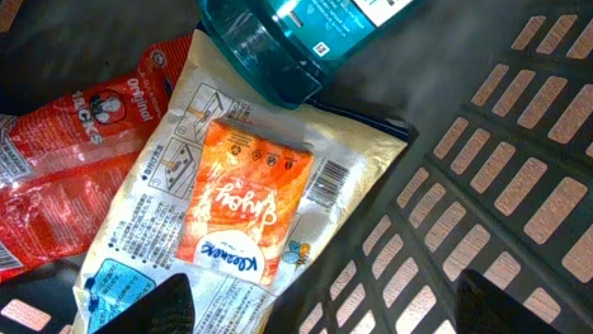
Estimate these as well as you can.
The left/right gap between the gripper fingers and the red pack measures 14.9 cm left.
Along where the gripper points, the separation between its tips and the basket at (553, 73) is 11.1 cm.
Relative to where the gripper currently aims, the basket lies 10.3 cm right and 2.1 cm up.
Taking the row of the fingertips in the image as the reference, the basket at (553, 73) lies above it.
